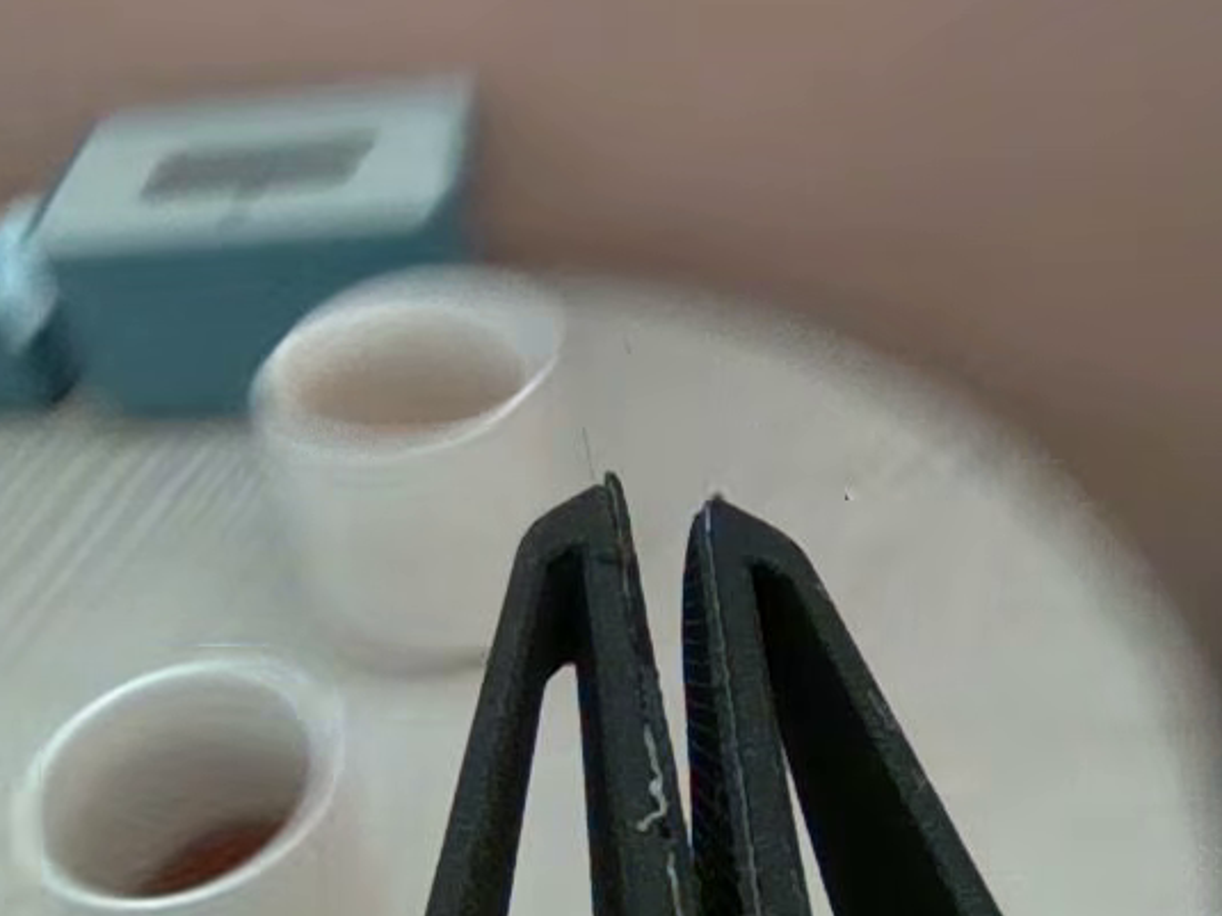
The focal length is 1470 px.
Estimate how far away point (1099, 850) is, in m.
0.417
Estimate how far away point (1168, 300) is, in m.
0.684
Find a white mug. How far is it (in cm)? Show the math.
Location: (405, 394)
Endpoints: (394, 275), (455, 659)
Span in pixels = sqrt((455 - 394)^2 + (659 - 275)^2) = 389 px
Actual span: about 13.4 cm
Distance from the camera = focal length * actual span / span in pixels = 1470 * 13.4 / 389 = 50.6 cm
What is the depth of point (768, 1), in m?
0.604
